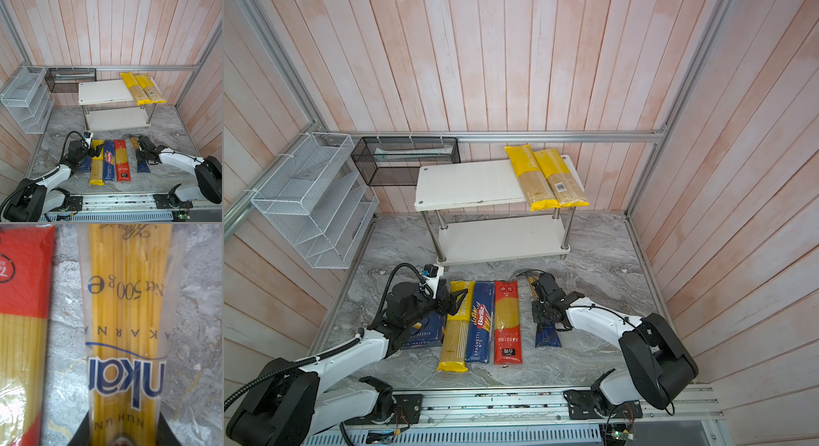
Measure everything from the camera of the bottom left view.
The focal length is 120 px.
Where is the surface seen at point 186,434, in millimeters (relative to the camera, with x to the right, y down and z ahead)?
(67, 83, 107)

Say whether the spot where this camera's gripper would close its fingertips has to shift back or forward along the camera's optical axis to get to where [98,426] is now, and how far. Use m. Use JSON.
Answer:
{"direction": "back", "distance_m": 0.032}

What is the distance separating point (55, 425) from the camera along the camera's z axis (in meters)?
0.127

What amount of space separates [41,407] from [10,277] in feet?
0.371

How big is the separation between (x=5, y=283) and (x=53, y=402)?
10.5 cm

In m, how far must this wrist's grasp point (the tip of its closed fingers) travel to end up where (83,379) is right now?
0.042

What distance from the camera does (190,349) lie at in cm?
10.3

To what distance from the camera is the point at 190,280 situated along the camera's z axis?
10.2 centimetres

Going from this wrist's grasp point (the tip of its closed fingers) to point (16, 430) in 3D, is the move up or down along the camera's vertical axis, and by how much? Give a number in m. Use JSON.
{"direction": "down", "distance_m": 0.027}

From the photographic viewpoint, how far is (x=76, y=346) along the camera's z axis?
0.394 feet

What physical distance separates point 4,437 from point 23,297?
11.0 centimetres

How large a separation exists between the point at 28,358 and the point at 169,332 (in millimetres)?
122

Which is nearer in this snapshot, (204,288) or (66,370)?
(204,288)

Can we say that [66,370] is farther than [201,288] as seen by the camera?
Yes

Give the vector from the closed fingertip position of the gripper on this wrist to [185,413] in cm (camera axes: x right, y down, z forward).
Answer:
(6.0, 1.7, 1.1)

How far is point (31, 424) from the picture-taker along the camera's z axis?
0.116 meters

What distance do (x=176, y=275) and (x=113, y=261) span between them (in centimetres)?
6.3

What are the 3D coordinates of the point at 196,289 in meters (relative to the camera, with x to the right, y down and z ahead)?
(0.074, -0.037, 0.101)

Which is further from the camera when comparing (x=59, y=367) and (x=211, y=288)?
(x=59, y=367)

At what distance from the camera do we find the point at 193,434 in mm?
106

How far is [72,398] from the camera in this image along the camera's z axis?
0.123 metres

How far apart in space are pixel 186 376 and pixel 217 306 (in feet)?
0.204

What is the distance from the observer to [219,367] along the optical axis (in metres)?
0.100

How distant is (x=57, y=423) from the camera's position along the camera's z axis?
0.126 meters

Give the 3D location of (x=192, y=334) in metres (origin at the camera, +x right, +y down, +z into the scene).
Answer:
(0.071, -0.001, 0.103)
